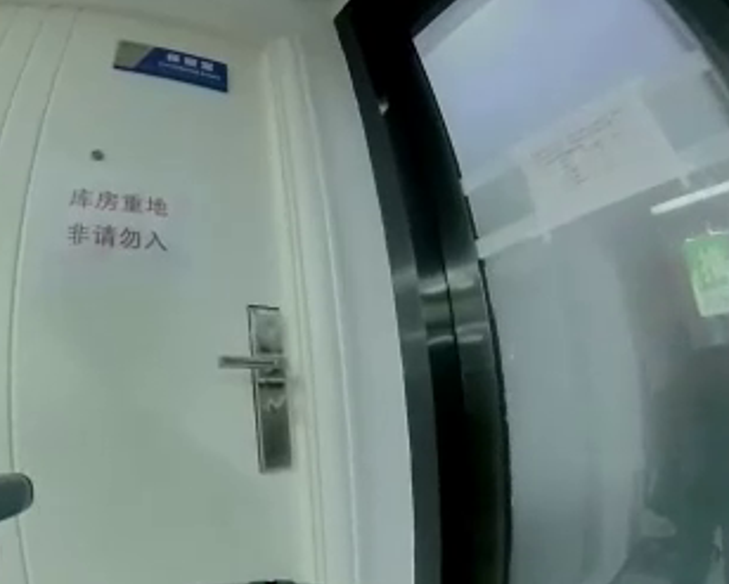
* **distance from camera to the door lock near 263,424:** 62.5 centimeters.
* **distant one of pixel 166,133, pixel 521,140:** Pixel 521,140.
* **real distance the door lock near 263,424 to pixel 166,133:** 67.2 centimeters.
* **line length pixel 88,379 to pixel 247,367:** 27.5 centimeters.
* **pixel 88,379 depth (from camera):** 45.7 centimeters.
